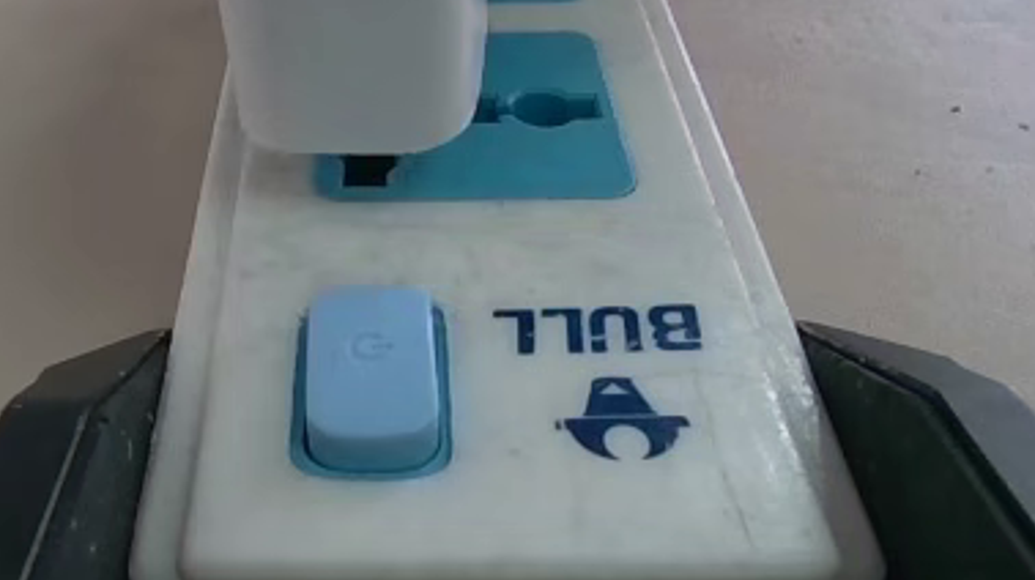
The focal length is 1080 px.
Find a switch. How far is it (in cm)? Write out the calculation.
Pixel: (376, 419)
Endpoints: (305, 380), (439, 380)
Span in the image = 439 - 305 = 134 px
True span ≈ 1.1 cm
Depth = focal length * true span / span in the image = 1080 * 1.1 / 134 = 8.9 cm
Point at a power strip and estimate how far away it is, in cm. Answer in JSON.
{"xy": [636, 532], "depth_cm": 8.0}
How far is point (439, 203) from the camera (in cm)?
10.9
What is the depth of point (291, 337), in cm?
9.6
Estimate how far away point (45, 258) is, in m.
0.152
